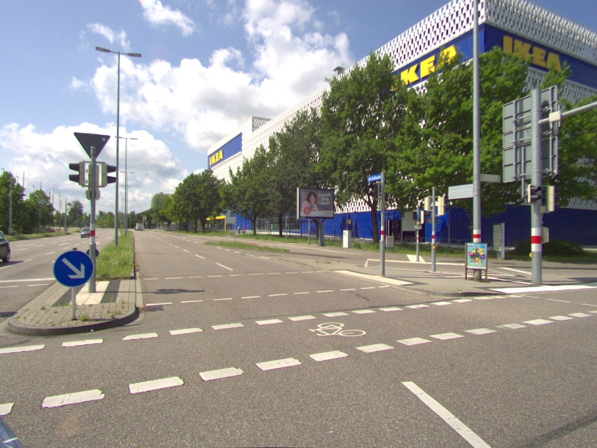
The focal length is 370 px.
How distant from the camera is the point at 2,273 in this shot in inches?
637

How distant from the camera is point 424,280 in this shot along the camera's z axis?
15.0 metres

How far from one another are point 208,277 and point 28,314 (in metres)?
6.76

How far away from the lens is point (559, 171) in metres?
12.4

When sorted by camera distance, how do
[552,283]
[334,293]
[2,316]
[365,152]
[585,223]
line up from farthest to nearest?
[585,223], [365,152], [552,283], [334,293], [2,316]

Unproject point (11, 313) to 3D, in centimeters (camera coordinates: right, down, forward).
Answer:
(-645, 195, 798)

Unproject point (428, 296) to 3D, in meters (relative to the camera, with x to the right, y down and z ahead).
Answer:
(3.45, 1.87, 10.13)

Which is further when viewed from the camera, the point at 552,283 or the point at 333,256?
the point at 333,256

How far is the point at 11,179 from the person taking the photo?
197 feet

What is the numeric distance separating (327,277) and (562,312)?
7.65m

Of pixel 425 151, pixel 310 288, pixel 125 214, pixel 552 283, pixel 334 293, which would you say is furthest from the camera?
pixel 125 214

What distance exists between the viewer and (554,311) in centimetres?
867

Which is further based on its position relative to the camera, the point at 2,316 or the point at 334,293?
the point at 334,293

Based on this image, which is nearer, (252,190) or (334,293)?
(334,293)

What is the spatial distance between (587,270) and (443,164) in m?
10.2

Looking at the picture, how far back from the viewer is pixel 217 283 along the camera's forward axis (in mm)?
12787

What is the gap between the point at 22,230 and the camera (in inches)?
2414

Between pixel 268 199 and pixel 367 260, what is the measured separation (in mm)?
33822

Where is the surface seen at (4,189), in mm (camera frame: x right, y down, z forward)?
(-48440, -5441, 58366)

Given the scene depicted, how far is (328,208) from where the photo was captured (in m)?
35.6

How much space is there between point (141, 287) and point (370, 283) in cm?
763

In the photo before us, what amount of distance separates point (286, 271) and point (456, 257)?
20109mm

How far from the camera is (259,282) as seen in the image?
518 inches
